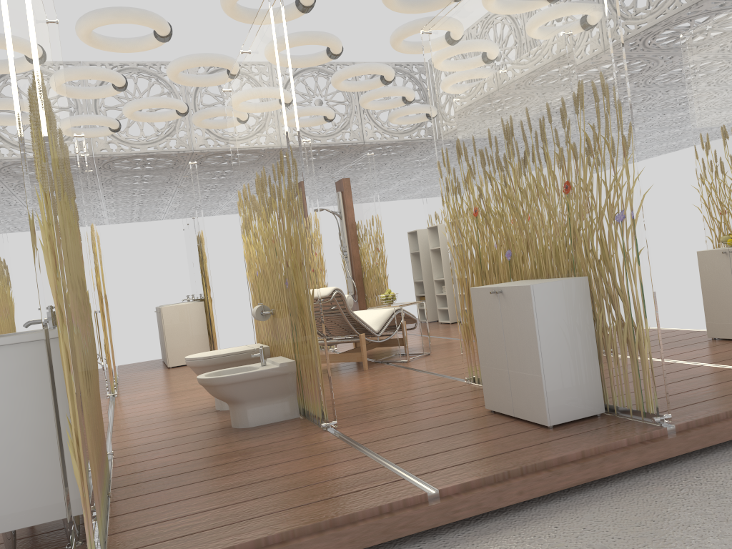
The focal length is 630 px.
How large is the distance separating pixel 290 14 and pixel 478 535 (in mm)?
4178

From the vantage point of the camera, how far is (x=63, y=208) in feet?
7.68

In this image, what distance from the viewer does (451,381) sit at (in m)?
4.78

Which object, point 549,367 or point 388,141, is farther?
point 388,141

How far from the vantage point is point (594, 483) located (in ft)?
9.23

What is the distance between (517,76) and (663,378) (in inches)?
72.1

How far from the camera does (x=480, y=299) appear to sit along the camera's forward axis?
3.61 metres

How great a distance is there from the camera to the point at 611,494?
8.76 ft

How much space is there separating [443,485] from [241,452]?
4.45 feet

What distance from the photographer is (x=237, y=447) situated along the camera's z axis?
3610 mm

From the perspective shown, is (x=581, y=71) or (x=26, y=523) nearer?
(x=26, y=523)

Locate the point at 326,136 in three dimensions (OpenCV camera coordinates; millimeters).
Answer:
(-573, -1988, 9160)

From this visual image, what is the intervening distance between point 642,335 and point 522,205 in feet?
3.59

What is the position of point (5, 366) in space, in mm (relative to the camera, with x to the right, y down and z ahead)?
(-1315, 335, 2311)

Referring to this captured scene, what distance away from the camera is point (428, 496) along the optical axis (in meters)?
2.50

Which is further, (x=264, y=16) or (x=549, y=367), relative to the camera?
(x=264, y=16)

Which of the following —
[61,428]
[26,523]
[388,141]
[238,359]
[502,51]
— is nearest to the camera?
[61,428]

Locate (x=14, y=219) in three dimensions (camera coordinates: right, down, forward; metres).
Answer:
(-6.76, -1.07, 12.20)

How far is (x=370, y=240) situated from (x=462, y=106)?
17.1ft

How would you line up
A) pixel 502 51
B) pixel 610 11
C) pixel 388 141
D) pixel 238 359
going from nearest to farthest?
1. pixel 610 11
2. pixel 502 51
3. pixel 238 359
4. pixel 388 141

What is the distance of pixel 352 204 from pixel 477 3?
6.01 meters

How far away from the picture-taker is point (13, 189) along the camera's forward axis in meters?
9.37

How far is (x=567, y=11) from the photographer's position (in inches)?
126
